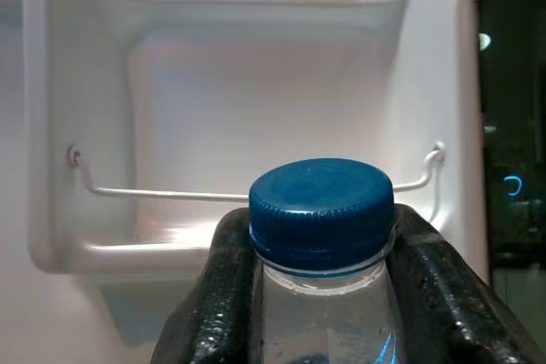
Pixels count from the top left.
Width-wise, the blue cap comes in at 3 centimeters.
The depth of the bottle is 7 centimeters.
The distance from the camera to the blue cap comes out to 7 centimeters.
